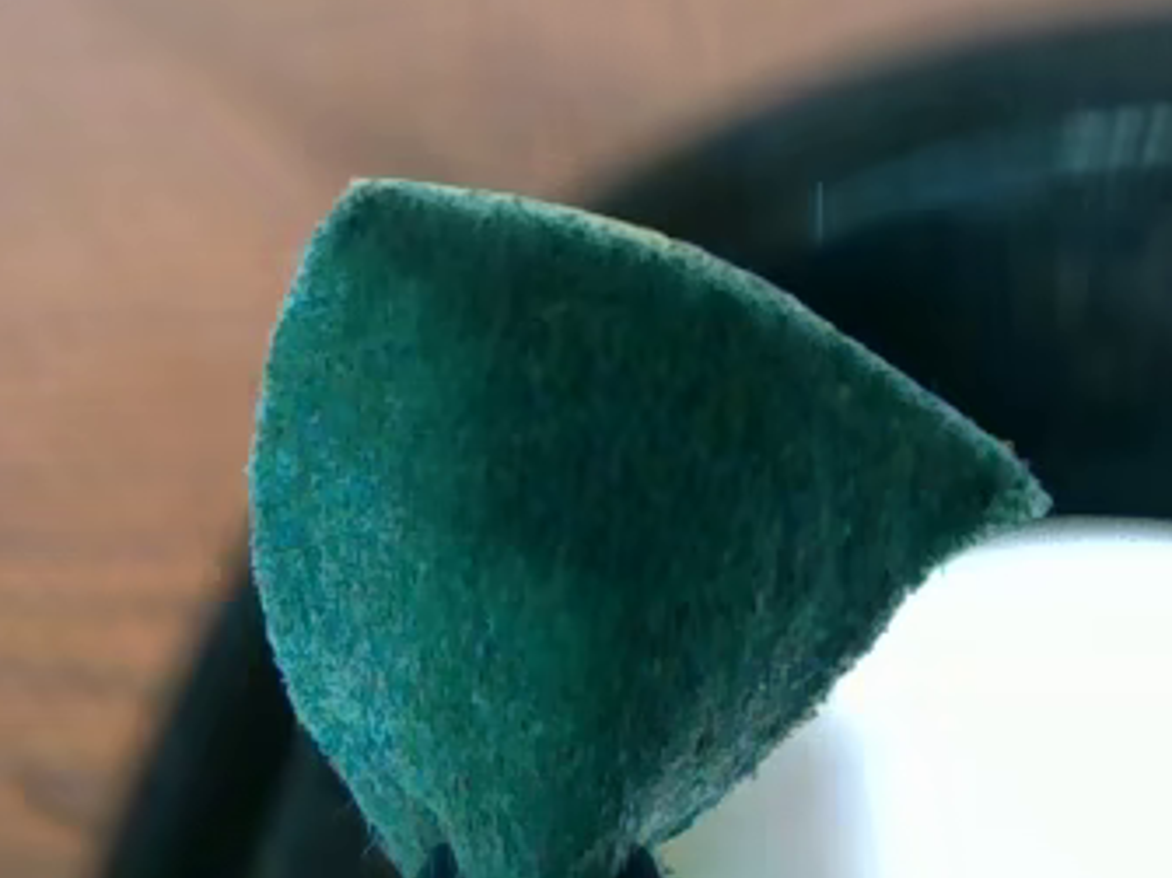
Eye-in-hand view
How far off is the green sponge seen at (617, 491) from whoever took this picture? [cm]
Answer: 8.4 cm
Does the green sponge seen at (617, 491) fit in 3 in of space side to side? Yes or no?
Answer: yes
